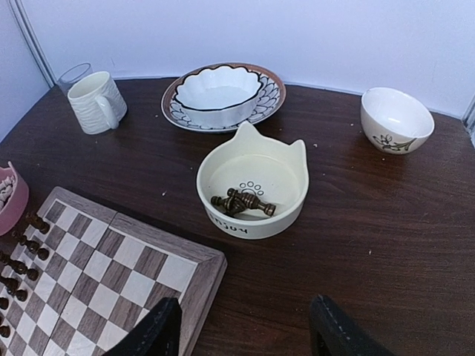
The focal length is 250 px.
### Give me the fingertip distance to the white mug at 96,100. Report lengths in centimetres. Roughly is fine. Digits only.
41

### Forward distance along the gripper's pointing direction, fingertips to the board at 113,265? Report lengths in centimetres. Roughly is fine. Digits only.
12

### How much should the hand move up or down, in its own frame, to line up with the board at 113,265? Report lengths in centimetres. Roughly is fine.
down: 10

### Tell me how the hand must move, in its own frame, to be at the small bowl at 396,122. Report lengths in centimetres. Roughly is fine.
right: 25, then up: 3, then forward: 29

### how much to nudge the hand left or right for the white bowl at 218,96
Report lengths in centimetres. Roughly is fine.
left: 4

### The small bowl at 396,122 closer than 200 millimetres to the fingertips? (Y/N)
N.

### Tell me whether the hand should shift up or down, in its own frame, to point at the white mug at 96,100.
up

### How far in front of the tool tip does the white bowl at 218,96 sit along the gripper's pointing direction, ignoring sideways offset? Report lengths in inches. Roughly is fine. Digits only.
15

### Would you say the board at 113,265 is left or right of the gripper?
left

